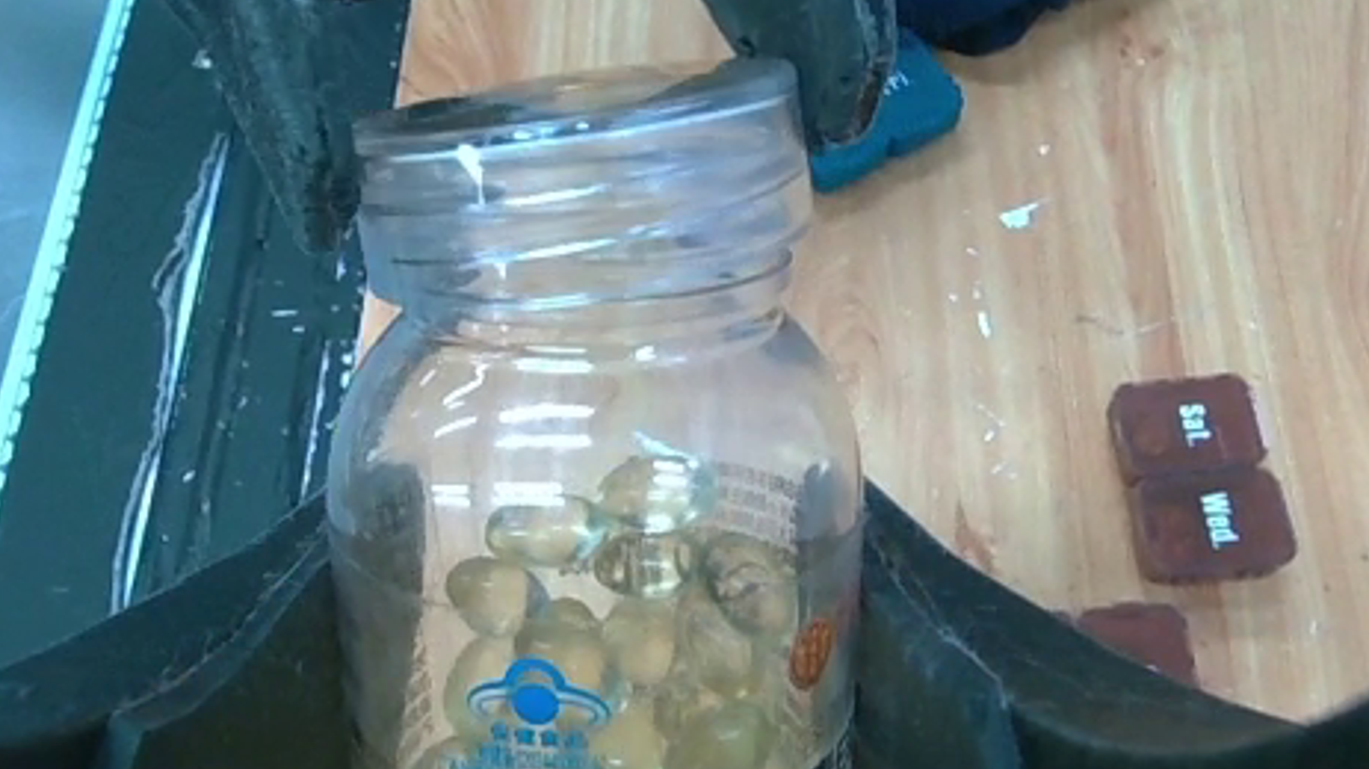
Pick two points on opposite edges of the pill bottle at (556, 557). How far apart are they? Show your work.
True size ≈ 4.5 cm
Edges: (335, 557), (858, 557)
Size in the image = 858 - 335 = 523 px
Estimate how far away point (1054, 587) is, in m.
0.34
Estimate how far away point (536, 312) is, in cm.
9.0
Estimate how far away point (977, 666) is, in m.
0.08
